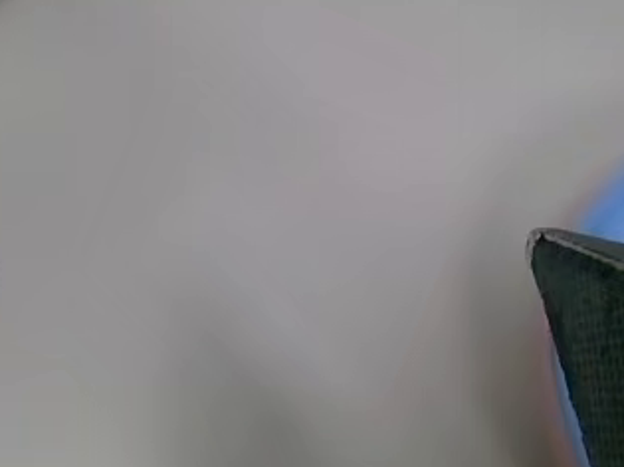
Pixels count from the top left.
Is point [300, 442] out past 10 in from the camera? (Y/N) N
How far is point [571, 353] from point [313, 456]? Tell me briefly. roughly 4.0 in
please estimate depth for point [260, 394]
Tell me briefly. Somewhere near 7.7 in.
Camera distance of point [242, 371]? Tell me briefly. That's 7.8 in.
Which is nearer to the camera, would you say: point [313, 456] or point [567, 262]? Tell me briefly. Looks like point [567, 262].
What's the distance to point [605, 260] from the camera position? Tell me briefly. Roughly 3.6 in from the viewpoint.
